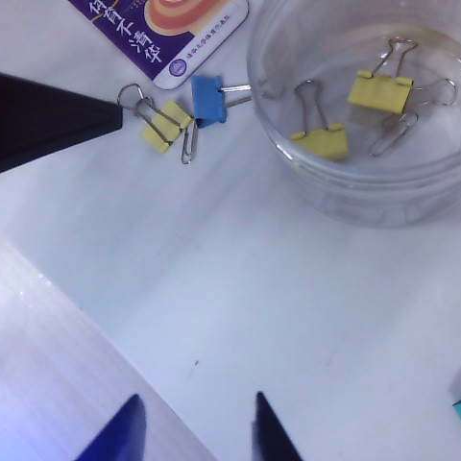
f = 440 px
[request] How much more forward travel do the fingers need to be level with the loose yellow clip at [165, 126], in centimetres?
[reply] 17.0 centimetres
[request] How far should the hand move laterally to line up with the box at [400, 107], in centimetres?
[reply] Right: 7.7 centimetres
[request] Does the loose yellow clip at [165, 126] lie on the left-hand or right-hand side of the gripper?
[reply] Left
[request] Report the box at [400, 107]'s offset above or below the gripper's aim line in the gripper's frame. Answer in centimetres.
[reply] Up: 2.6 centimetres
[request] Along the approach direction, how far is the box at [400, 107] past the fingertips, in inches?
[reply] 5.3 inches
